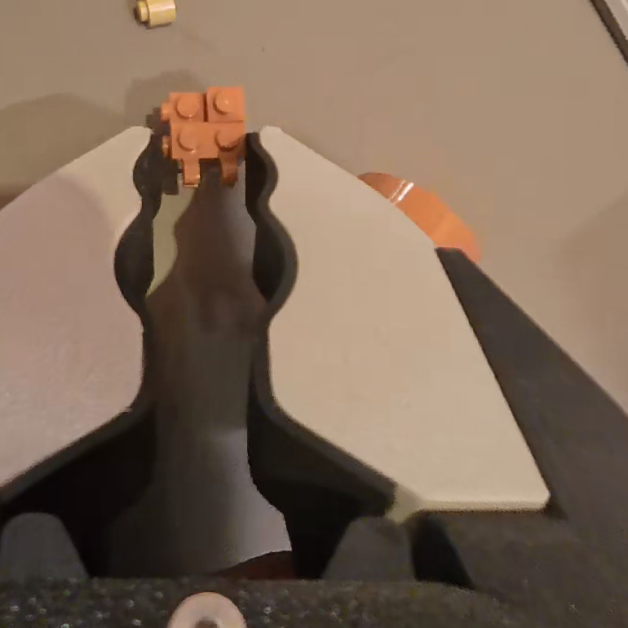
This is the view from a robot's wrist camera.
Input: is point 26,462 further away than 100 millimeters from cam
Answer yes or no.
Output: No
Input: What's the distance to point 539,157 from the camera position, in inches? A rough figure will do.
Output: The depth is 7 inches.
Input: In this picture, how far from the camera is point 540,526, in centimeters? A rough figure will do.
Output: 7 centimeters or so.
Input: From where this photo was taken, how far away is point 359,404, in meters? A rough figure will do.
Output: It's about 0.08 meters away.
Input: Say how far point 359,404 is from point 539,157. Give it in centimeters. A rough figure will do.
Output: Looks like 13 centimeters.
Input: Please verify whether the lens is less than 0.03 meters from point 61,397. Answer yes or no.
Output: No
